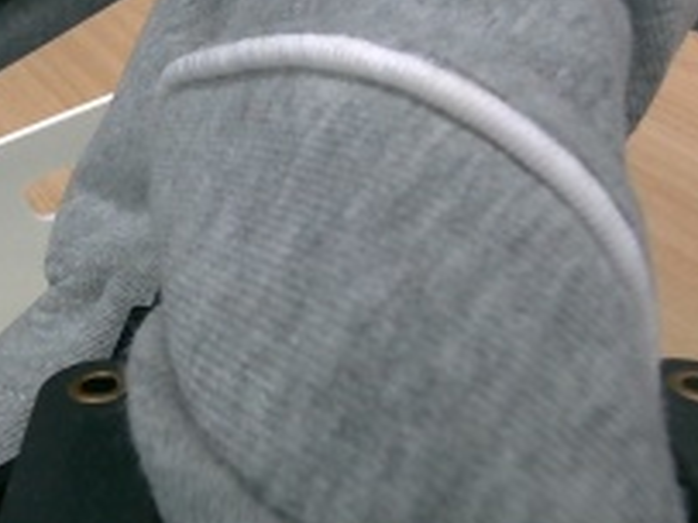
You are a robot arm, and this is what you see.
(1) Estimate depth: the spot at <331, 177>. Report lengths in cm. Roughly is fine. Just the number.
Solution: 7
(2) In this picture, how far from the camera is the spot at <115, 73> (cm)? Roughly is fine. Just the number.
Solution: 40
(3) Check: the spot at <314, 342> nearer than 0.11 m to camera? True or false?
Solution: True
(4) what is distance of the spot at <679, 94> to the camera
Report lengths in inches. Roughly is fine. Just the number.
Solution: 14
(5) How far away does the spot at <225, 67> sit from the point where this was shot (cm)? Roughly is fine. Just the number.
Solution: 8
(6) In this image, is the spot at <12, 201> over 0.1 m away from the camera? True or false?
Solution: True
